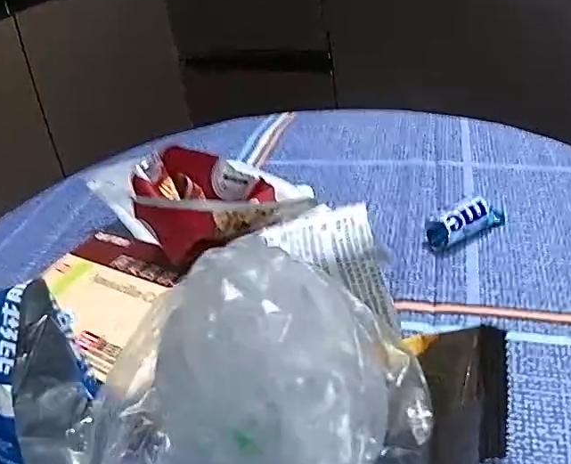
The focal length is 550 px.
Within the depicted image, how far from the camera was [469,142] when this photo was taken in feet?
1.286

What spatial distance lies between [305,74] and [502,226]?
2.307 feet

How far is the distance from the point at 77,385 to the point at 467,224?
8.04 inches

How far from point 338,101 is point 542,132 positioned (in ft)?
1.128

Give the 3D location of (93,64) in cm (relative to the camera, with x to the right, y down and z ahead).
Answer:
(-34.4, -31.7, 92.5)

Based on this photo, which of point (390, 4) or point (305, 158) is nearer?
point (305, 158)

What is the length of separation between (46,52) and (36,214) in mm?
573

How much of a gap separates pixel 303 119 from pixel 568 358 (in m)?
0.323

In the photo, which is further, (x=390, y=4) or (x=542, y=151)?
(x=390, y=4)

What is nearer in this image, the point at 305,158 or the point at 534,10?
the point at 305,158

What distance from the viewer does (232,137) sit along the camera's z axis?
0.457 metres

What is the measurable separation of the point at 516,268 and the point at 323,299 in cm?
17.6

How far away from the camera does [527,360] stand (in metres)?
0.205

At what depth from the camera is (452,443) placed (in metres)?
0.144

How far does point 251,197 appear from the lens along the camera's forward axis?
0.278m

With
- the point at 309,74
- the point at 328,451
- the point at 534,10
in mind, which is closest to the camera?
the point at 328,451

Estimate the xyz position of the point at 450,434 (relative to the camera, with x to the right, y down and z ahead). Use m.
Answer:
(0.047, 0.056, 0.144)

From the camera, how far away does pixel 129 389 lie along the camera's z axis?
13.1 centimetres

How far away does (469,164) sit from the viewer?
36.2cm

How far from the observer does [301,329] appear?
0.371 feet

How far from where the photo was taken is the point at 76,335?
0.694ft

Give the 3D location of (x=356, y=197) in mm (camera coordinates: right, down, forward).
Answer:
(44, -22, 340)

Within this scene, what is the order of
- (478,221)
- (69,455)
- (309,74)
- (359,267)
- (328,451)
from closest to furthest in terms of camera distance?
(328,451)
(69,455)
(359,267)
(478,221)
(309,74)
